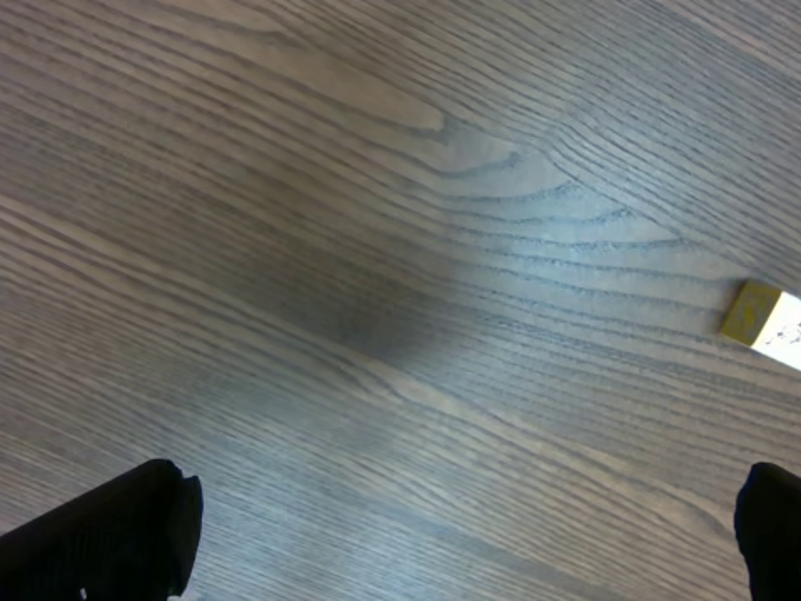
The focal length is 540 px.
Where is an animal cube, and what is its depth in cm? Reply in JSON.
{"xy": [775, 323], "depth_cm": 25.0}
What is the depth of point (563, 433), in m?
0.29
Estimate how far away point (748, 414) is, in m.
0.29
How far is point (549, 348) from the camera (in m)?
0.28
